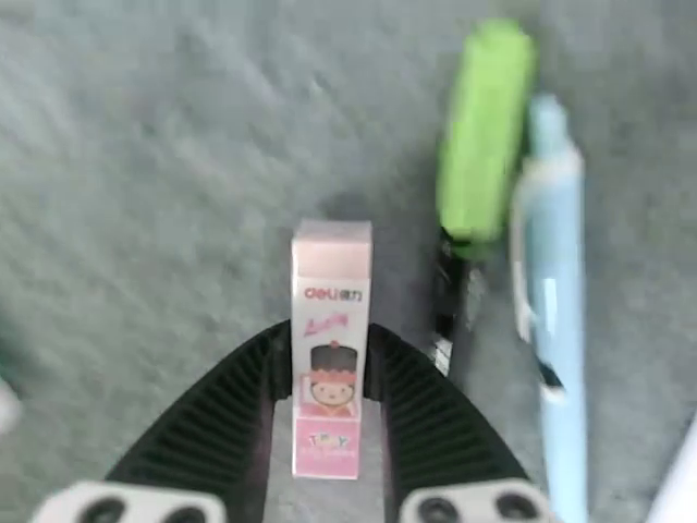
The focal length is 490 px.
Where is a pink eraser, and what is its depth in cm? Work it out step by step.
Position in the image: (329, 349)
Opposite edges: (292, 349), (366, 349)
Apparent size = 366 - 292 = 74 px
Physical size ≈ 1.7 cm
Depth = focal length · physical size / apparent size = 490 · 1.7 / 74 = 11.3 cm
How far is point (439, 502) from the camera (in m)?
0.075
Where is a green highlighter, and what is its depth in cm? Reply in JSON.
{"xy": [485, 131], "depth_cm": 10.3}
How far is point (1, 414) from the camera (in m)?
0.156
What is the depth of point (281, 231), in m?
0.123
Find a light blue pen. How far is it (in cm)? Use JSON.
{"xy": [550, 283], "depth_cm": 11.8}
